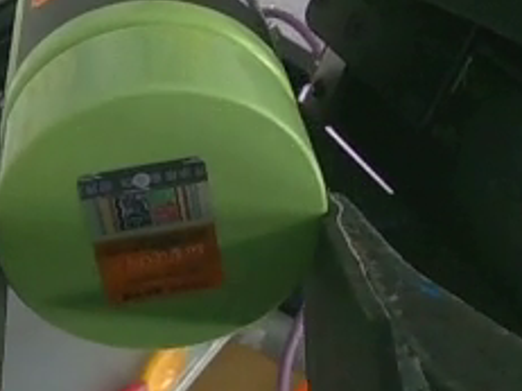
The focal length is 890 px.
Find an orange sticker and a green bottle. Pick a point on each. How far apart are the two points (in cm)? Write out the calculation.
Orange sticker: at (177, 261), depth ≈ 13.2 cm
Green bottle: at (157, 186), depth ≈ 12.6 cm
Gap across the image ≈ 1.2 cm
Depth gap = 13.2 - 12.6 = 0.6 cm
Total distance = √(gap across the image² + depth gap²) = √(1.2² + 0.6²) = 1.3 cm
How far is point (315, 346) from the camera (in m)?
0.118
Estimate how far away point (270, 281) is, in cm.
13.5
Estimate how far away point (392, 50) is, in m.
0.213
